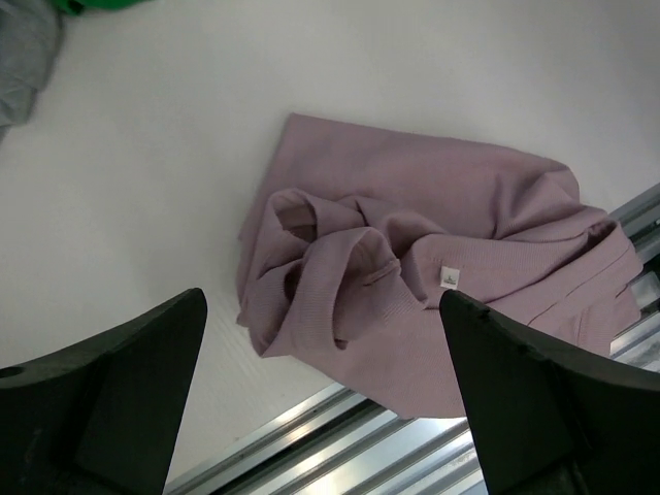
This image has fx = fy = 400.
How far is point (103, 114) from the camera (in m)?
0.309
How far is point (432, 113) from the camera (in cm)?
31.6
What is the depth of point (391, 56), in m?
0.315
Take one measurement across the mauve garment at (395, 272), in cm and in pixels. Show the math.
True size ~ 31.0 cm
Edges: (241, 249), (638, 310)
Apparent size = sqrt((638 - 241)**2 + (310 - 249)**2) = 402 px
